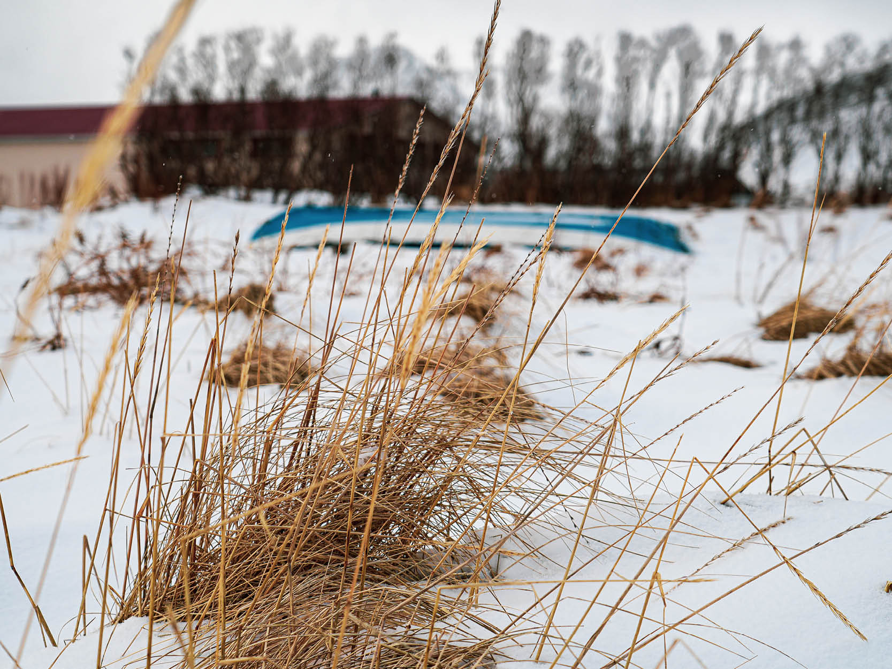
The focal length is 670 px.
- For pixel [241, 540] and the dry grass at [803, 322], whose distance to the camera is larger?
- The dry grass at [803, 322]
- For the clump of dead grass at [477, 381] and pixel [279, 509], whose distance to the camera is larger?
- The clump of dead grass at [477, 381]
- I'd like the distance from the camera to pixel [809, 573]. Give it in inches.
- 81.5 in
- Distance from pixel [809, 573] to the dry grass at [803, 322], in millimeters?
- 3049 mm
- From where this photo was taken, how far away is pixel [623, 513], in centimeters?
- 240.3 cm
